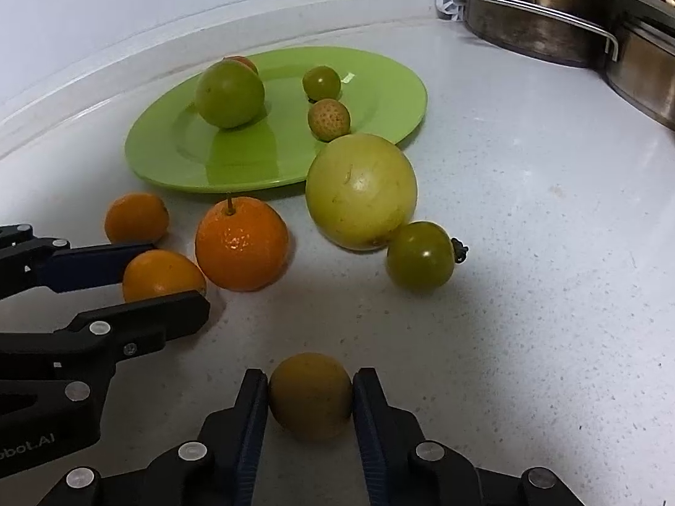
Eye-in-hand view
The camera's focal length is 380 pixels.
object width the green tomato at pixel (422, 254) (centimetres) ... 2.8
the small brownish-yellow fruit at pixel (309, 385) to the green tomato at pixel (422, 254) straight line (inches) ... 2.6
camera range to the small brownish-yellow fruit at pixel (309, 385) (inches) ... 4.3
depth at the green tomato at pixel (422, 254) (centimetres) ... 14.1
